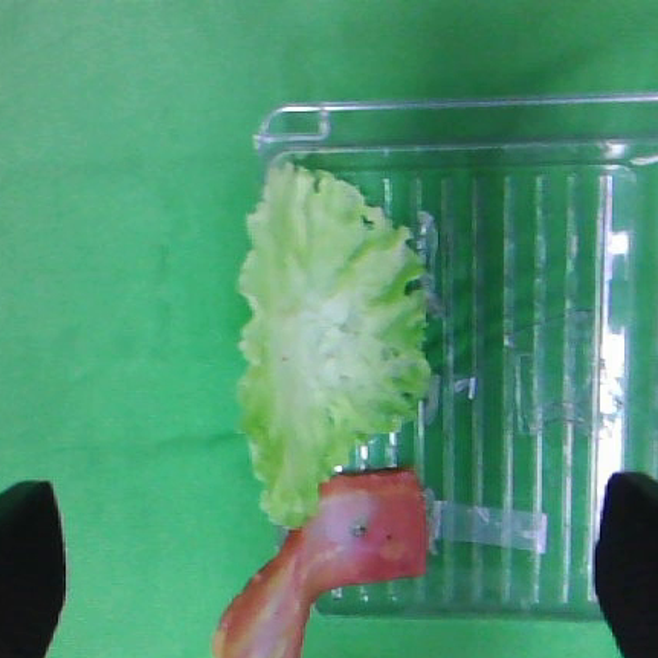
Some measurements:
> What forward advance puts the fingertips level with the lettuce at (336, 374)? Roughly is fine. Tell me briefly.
Roughly 15 centimetres ahead of the tips.
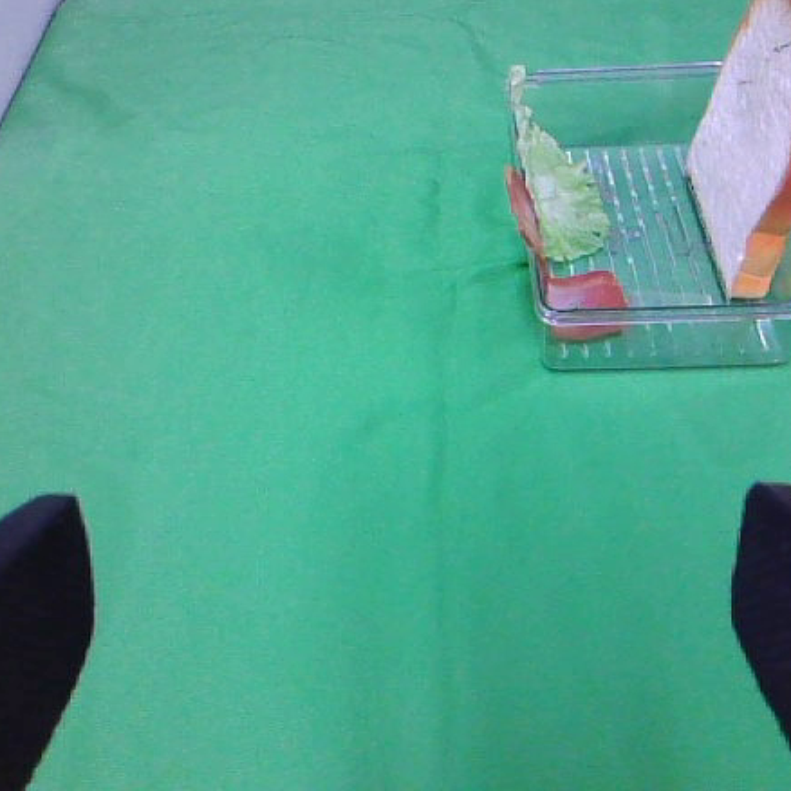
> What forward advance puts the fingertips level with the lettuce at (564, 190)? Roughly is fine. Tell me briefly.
Roughly 41 centimetres ahead of the tips.
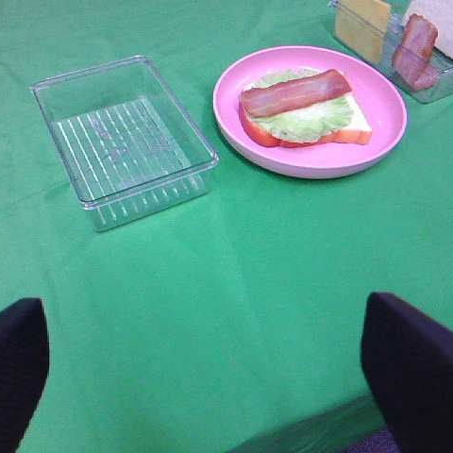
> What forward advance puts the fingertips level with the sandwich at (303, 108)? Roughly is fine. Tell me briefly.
Roughly 42 centimetres ahead of the tips.
